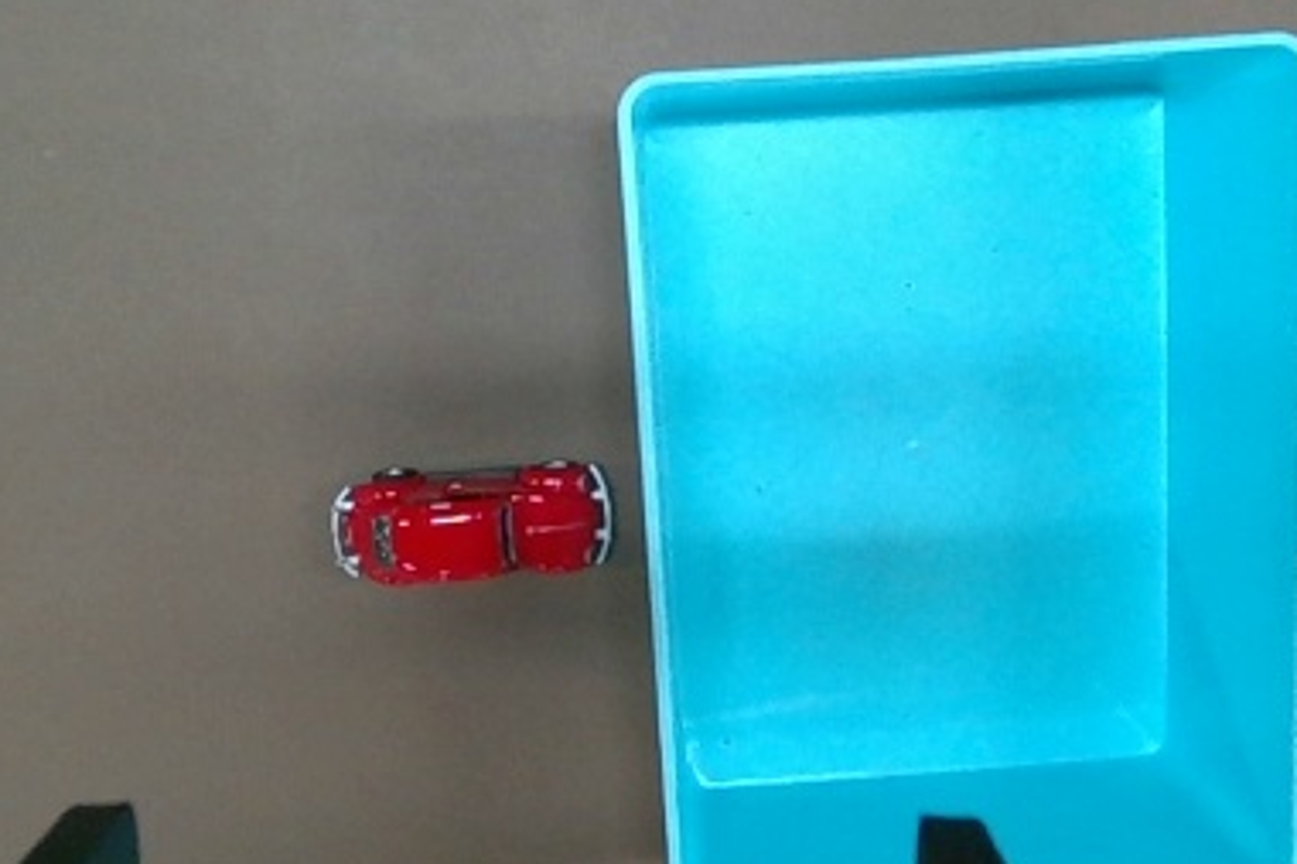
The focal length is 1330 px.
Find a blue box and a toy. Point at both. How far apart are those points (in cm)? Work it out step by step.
Blue box: at (977, 309), depth ≈ 55.9 cm
Toy: at (523, 517), depth ≈ 54.0 cm
Gap in the image plane ≈ 20.9 cm
Depth gap = 55.9 − 54.0 = 1.9 cm
Distance = √(gap in the image plane² + depth gap²) = √(20.9² + 1.9²) = 21.0 cm
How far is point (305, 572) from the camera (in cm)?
57.3
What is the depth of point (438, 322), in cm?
55.8
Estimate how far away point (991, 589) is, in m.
0.578
